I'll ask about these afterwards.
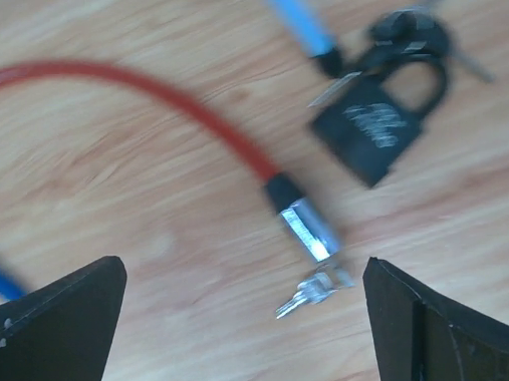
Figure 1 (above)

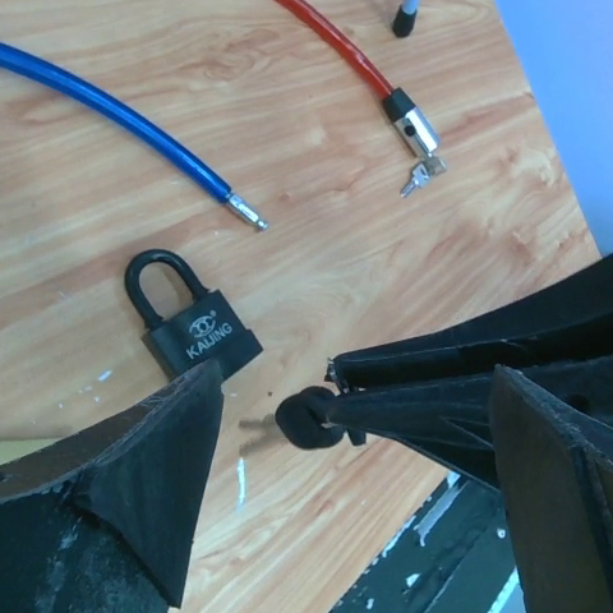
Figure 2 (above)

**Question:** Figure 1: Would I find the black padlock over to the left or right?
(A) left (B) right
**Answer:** (B) right

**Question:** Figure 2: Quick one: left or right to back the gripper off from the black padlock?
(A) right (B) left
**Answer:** (A) right

